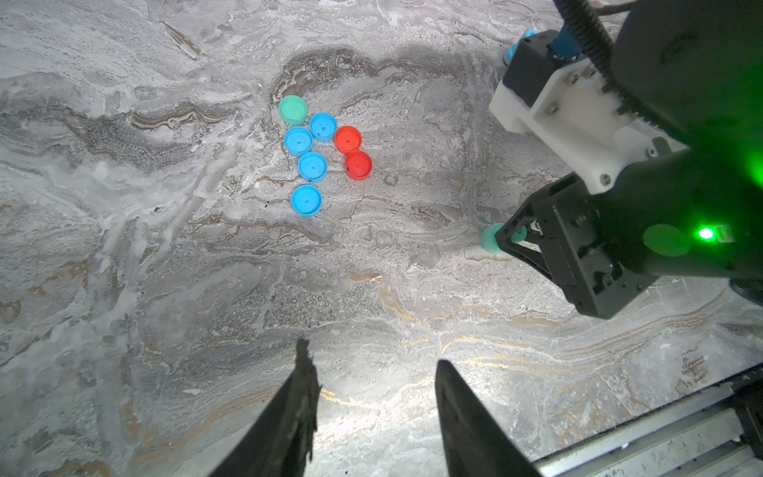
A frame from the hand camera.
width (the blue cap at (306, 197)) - 26 millimeters
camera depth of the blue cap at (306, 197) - 240 millimeters
